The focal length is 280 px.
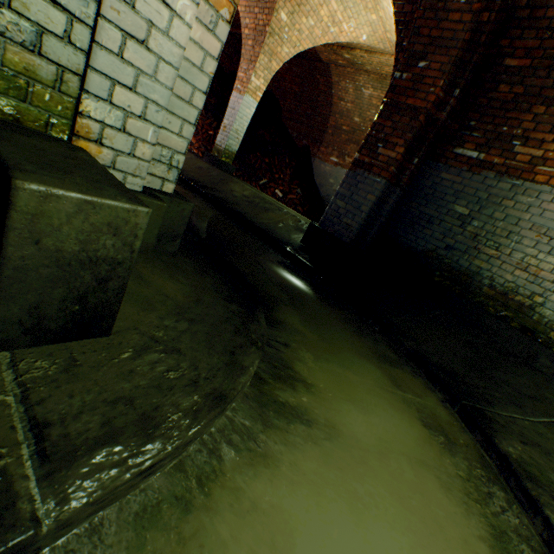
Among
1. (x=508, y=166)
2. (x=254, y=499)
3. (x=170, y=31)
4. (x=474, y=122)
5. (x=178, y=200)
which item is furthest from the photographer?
(x=474, y=122)

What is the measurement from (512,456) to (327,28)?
27.0 ft

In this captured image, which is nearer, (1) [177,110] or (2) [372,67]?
(1) [177,110]

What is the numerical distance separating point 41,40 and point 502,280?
4679mm

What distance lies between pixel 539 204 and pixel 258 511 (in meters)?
4.47

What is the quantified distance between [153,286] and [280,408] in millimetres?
936

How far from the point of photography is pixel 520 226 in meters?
3.54

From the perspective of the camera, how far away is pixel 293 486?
3.57ft

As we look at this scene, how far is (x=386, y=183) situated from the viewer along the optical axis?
4.23 metres

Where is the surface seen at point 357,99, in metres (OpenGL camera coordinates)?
(2.71, 5.99, -9.37)

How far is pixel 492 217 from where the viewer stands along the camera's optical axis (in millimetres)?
3785

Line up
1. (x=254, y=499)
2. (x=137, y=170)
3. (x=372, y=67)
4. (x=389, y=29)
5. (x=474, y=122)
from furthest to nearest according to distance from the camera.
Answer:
(x=372, y=67), (x=389, y=29), (x=474, y=122), (x=137, y=170), (x=254, y=499)

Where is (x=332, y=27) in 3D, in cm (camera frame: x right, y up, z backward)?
(127, 569, -632)

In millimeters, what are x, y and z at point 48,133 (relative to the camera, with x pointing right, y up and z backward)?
(-992, 621, -1200)

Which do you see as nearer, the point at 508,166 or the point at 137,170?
the point at 137,170

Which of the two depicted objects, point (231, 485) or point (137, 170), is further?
point (137, 170)

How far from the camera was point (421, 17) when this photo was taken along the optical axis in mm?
3588

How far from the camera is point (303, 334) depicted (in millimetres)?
2264

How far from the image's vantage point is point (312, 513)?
3.36ft

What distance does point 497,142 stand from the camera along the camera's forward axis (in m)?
3.81

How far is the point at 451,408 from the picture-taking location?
2.30m

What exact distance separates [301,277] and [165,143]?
7.91 feet

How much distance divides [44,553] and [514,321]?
14.5 feet
